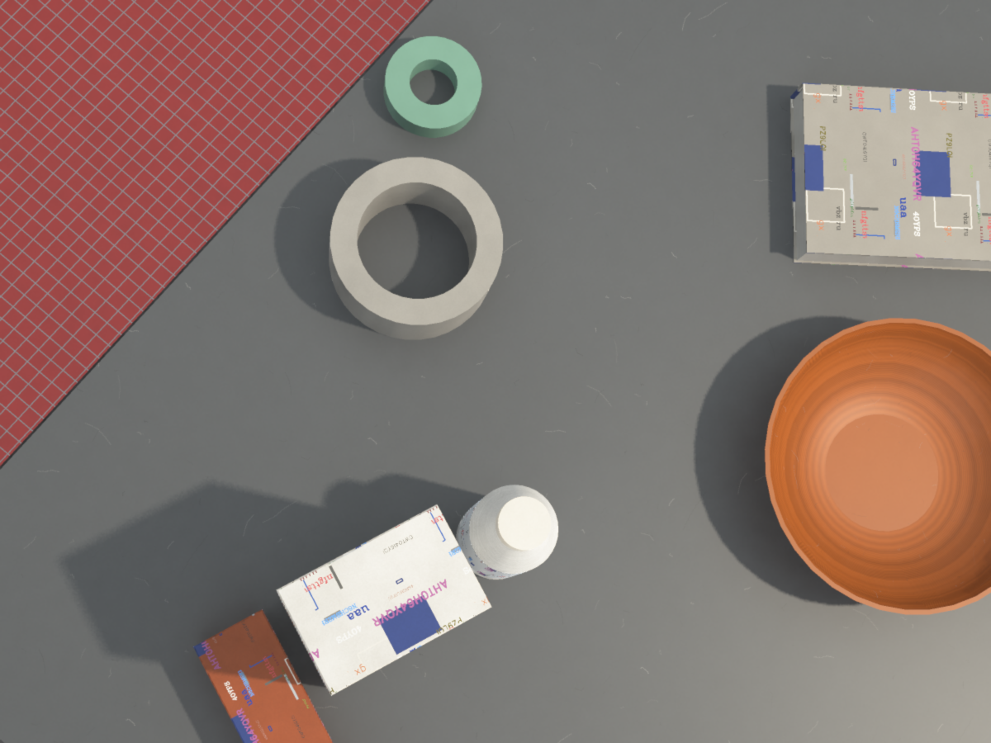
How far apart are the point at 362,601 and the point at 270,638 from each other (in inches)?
5.57

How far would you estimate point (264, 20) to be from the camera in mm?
1942

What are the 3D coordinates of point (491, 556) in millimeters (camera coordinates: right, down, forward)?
(-2, 107, 897)

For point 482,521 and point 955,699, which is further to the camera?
point 955,699

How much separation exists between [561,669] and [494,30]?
0.432 m

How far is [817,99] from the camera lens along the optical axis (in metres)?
1.049

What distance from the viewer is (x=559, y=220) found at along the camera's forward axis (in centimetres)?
104.1

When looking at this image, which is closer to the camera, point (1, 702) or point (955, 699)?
point (1, 702)

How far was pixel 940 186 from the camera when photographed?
1049 mm

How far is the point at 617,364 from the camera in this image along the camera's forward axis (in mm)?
1028

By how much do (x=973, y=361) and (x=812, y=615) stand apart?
198 mm

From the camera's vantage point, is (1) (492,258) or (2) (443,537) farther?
(1) (492,258)

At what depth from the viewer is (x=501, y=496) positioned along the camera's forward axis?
0.899 m

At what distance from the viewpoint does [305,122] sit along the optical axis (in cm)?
192.5

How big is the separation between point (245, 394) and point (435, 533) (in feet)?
0.742

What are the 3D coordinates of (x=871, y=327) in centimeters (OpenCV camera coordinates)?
(24.3, -2.9, 100.1)

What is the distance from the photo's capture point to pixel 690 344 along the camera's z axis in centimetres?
103.7
